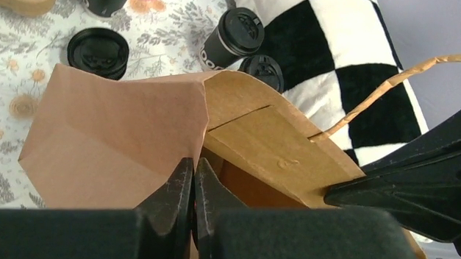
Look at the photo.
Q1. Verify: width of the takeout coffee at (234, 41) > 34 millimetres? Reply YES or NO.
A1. YES.

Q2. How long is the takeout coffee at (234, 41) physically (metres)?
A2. That's around 0.126 metres.

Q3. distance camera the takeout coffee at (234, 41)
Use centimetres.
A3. I'd estimate 53.7 centimetres.

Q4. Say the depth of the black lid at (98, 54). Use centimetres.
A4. Depth: 50.1 centimetres.

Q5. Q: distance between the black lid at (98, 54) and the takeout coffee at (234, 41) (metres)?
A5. Somewhere around 0.225 metres.

